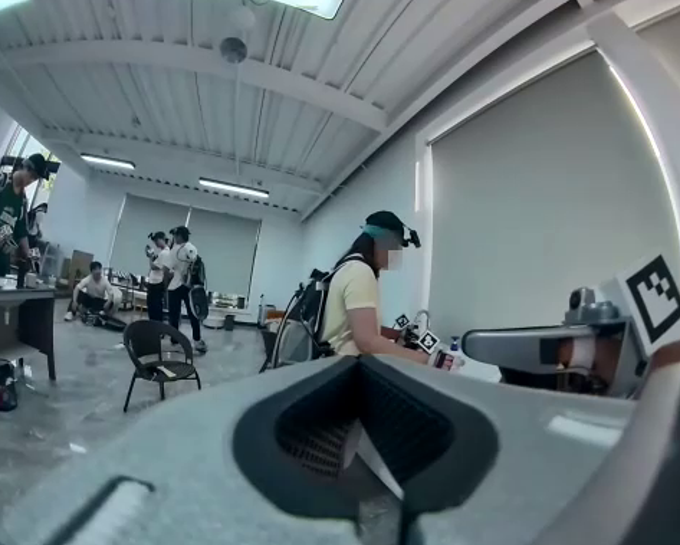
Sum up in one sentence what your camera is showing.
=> It shows a wide-angle view of a bright room where people wearing headgear and backpacks are working, with a grey gripper close to the camera.
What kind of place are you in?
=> I'm in a large indoor room that looks like a workshop or lab, with pale walls and a grey floor.
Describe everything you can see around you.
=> A person in a pale yellow top and a dark cap, wearing a backpack, is working with their hands at a table, with black-and-white square markers near their hands. Behind them, several other people stand or crouch around a bright room with a dark round-backed chair, tables and large covered windows. Part of a grey gripper with a dark opening fills the bottom of the view.
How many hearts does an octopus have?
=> An octopus has three hearts.
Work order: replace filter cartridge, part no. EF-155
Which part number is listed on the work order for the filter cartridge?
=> The part number listed is EF-155.
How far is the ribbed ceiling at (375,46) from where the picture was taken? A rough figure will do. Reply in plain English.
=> Relative to the camera, the ribbed ceiling at (375,46) sits at a depth of 4 ft.
